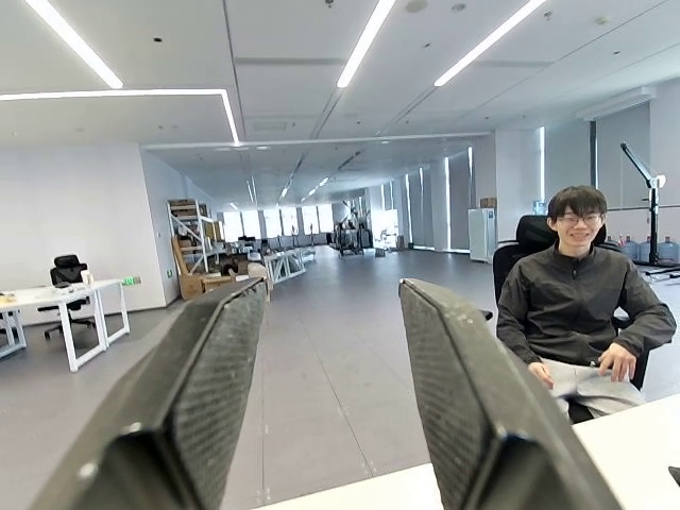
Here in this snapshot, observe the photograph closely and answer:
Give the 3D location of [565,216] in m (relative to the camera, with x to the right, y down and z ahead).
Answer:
(0.791, -0.189, 1.126)

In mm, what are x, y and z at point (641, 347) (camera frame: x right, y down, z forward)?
(933, 240, 990)

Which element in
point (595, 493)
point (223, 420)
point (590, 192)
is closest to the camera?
point (595, 493)

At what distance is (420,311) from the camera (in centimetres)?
8.0

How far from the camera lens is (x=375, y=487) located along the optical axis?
1.573ft

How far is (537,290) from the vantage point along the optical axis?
124.2 centimetres

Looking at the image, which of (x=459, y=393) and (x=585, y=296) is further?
(x=585, y=296)

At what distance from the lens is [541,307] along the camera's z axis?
1.244 m

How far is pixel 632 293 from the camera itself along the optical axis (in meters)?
1.111

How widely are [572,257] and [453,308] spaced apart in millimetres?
1386

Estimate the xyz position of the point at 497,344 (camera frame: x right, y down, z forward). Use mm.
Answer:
(31, 15, 63)

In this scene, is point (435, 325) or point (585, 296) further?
point (585, 296)

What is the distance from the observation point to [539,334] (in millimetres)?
1253

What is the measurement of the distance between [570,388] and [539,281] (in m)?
0.388

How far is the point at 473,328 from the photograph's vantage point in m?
0.066

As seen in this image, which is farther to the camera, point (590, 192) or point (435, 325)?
point (590, 192)

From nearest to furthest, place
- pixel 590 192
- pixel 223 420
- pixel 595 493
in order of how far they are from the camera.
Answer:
1. pixel 595 493
2. pixel 223 420
3. pixel 590 192

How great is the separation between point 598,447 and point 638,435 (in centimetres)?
8.5

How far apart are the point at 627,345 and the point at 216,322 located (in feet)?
4.386

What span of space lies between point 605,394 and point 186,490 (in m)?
1.412

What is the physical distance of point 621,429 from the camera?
21.90 inches

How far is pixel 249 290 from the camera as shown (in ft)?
0.282
